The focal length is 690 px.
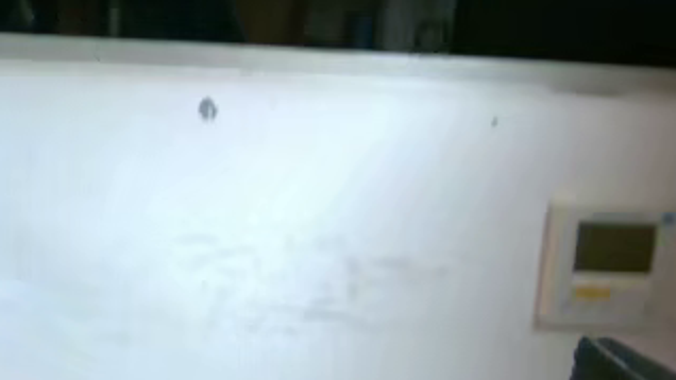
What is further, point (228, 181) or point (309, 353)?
point (309, 353)

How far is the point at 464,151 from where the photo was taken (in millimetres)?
694

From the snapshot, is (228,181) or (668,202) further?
(668,202)

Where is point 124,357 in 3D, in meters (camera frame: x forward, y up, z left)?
(0.683, -0.167, 0.214)

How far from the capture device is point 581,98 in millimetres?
701

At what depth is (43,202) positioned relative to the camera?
0.636 metres

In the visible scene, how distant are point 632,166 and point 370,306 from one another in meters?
0.289

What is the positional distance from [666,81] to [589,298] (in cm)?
22.5

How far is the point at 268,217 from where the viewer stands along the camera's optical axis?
677mm

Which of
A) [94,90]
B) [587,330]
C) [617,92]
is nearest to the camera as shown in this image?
[94,90]

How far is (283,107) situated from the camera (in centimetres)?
65.5

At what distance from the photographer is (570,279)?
2.417 feet

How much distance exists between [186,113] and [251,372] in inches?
10.61

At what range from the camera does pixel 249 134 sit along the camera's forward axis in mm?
655

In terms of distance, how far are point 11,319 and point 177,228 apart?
0.189 metres

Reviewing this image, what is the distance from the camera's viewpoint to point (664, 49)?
72.6 cm

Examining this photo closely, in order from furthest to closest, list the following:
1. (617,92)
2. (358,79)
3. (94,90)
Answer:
(617,92), (358,79), (94,90)

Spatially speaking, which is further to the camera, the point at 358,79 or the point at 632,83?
the point at 632,83

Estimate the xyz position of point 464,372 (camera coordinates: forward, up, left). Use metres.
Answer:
(0.746, -0.182, -0.122)

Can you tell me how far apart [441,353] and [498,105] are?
0.838 ft

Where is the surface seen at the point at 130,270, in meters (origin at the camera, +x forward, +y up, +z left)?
(0.665, -0.079, 0.204)

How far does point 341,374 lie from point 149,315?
0.661 ft

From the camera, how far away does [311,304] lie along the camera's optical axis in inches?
27.70
